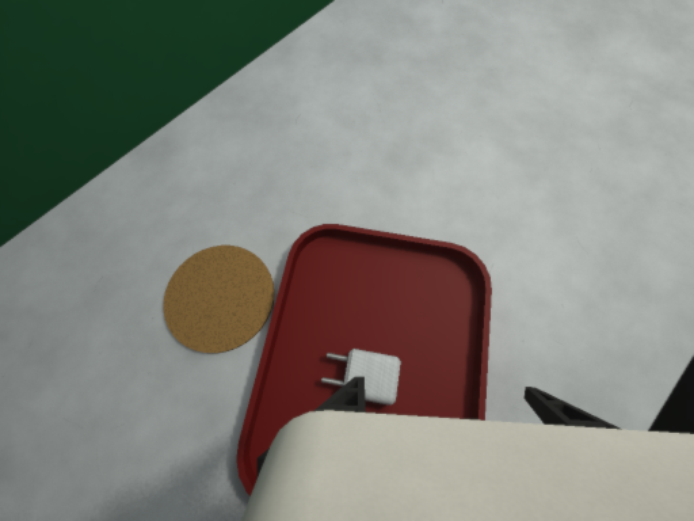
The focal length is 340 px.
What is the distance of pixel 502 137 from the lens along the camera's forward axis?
14.09 inches

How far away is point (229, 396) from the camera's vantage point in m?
0.278

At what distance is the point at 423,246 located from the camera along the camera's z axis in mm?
305

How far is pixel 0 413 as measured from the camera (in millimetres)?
278

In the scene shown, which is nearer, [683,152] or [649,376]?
[649,376]

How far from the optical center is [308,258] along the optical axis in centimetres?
31.4

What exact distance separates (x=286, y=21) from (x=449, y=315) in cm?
80.5

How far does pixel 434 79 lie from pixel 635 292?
0.291m

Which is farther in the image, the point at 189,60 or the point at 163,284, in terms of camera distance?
the point at 189,60

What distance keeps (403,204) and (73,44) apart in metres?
0.581

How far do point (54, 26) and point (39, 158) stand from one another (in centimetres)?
21.8

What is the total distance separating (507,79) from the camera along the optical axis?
1.261 feet

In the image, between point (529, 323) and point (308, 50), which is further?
point (308, 50)

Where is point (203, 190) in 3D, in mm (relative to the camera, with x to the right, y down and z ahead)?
(-144, -70, 345)

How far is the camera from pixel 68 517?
0.829ft

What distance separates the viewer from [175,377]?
0.933 feet

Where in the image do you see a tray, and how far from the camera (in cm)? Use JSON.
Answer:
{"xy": [373, 312], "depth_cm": 29.6}

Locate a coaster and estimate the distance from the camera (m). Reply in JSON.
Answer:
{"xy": [218, 299], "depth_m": 0.302}

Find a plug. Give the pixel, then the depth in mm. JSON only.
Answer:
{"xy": [374, 375], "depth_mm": 260}

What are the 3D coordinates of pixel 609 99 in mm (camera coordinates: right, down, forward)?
(284, -174, 371)
